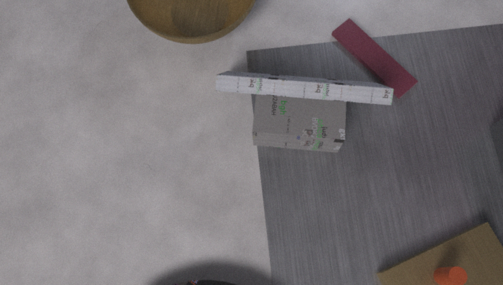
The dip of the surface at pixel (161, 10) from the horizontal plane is 48 degrees.
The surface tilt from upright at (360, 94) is 61 degrees.
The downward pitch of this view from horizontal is 72 degrees.
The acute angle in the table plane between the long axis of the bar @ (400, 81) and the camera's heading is 36 degrees.
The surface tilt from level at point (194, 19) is 0 degrees.
